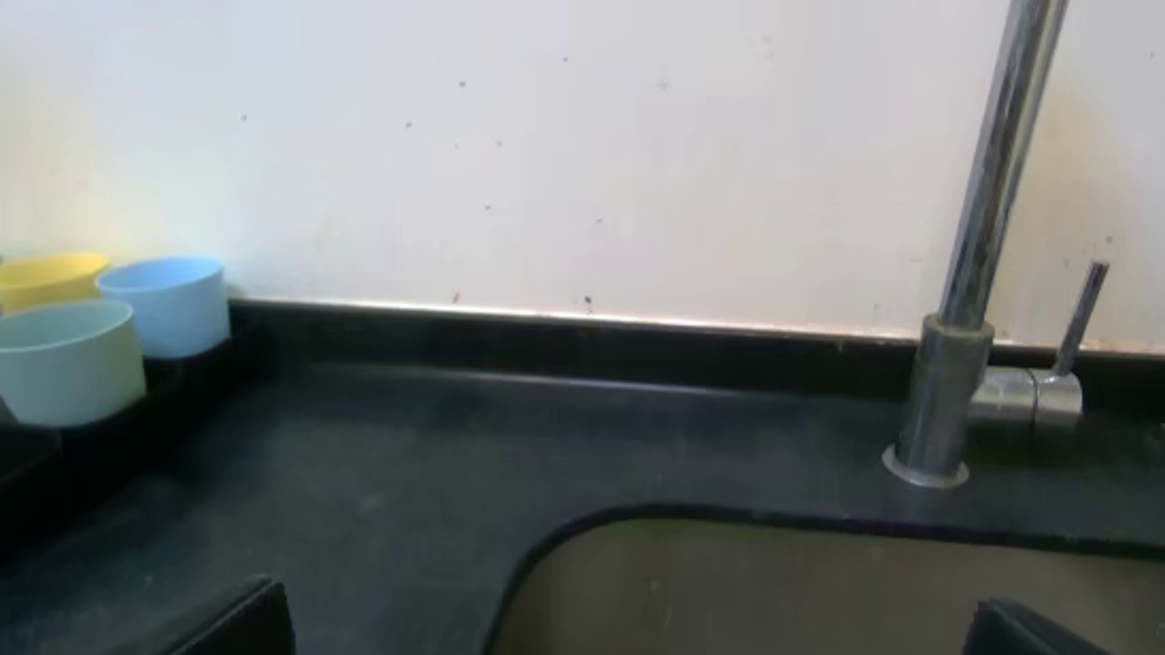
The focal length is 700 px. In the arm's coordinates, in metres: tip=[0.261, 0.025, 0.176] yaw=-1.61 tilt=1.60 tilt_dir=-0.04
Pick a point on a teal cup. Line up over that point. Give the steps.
Teal cup: at (54, 362)
Where the gripper would land: below the picture
Offset right in the picture: about -0.309 m
Offset up in the picture: about 0.251 m
Picture right, in the arm's axes = (cos(yaw), sin(yaw)) = (cos(-1.61), sin(-1.61)) = (-0.039, -0.999)
Picture up, in the arm's axes = (-sin(yaw), cos(yaw)) = (0.999, -0.039)
Move = offset right * picture right + offset up * picture up = -0.309 * (-0.039, -0.999) + 0.251 * (0.999, -0.039) = (0.263, 0.299) m
New position = tip + move = (0.261, 0.025) + (0.263, 0.299) = (0.524, 0.324) m
Distance to move = sqrt(0.263^2 + 0.299^2) = 0.398 m
Lined up before the move (within 0.02 m)? 0.398 >= 0.02, so no
